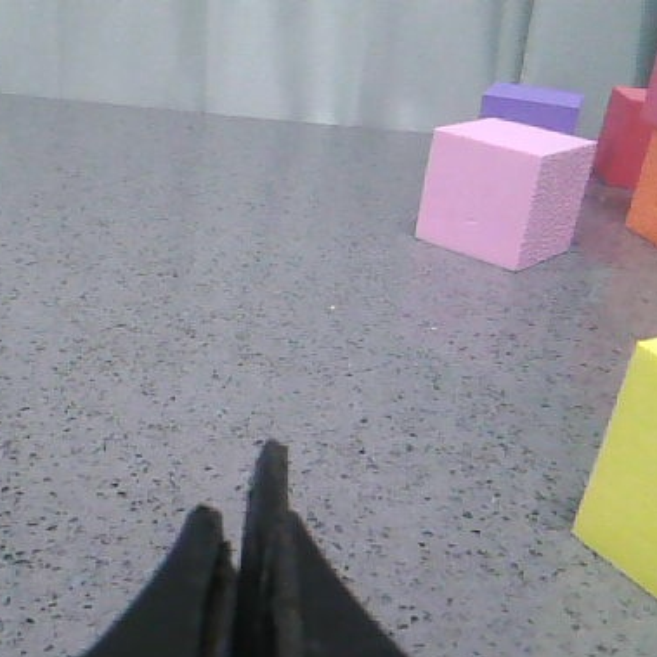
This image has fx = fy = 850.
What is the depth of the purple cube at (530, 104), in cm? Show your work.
True span: about 5.9 cm
Edges: (484, 96), (578, 114)
Span in the image = sqrt((578 - 484)^2 + (114 - 96)^2) = 96 px
Distance = focal length * true span / span in the image = 850 * 5.9 / 96 = 52.2 cm
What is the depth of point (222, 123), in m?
0.692
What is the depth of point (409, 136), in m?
0.715
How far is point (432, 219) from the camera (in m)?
0.461
